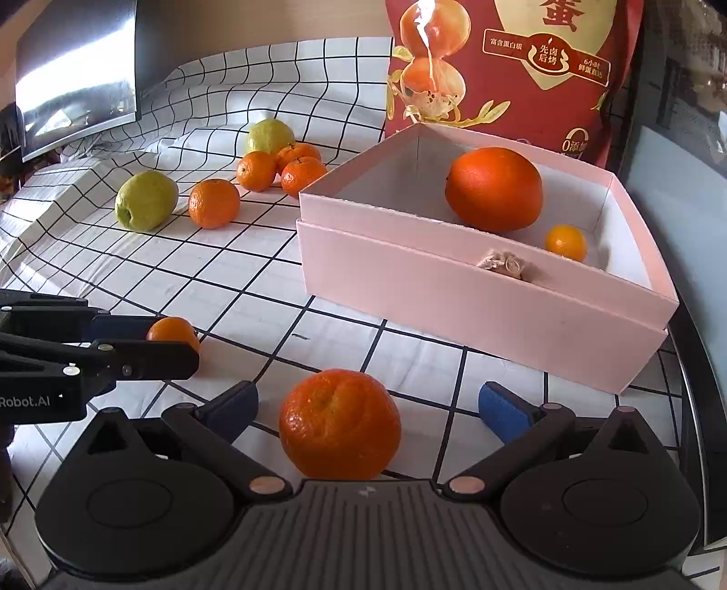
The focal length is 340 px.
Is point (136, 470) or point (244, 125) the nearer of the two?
point (136, 470)

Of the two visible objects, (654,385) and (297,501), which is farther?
(654,385)

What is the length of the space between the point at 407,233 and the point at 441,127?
7.73 inches

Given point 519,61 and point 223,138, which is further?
point 223,138

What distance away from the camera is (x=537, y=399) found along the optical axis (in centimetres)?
15.1

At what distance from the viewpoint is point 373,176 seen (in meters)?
0.231

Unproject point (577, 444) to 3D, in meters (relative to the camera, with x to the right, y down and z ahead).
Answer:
(0.056, 0.038, 0.073)

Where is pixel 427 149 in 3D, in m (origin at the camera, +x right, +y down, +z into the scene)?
(0.056, -0.149, 0.298)

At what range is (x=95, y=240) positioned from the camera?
0.277m

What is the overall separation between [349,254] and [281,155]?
0.208m

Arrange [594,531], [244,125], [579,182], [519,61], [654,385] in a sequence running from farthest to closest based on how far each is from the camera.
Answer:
[244,125], [579,182], [519,61], [654,385], [594,531]

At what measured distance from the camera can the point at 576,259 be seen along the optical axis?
0.210 meters

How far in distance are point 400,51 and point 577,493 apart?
39.8 centimetres

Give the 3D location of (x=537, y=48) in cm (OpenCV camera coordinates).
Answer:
(14.6, -22.2, 20.2)

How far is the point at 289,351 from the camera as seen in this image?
0.577 ft

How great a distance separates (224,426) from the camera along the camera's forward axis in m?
0.096

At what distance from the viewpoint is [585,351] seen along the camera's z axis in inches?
5.54

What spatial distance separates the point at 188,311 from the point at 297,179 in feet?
0.516

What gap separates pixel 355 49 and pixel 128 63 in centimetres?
34.3

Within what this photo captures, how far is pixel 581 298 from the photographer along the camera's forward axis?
12.8 centimetres

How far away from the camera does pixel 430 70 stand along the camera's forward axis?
27.0 cm

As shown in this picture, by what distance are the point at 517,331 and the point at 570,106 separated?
22.1 centimetres

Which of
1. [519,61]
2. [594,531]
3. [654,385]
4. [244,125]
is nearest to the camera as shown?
[594,531]
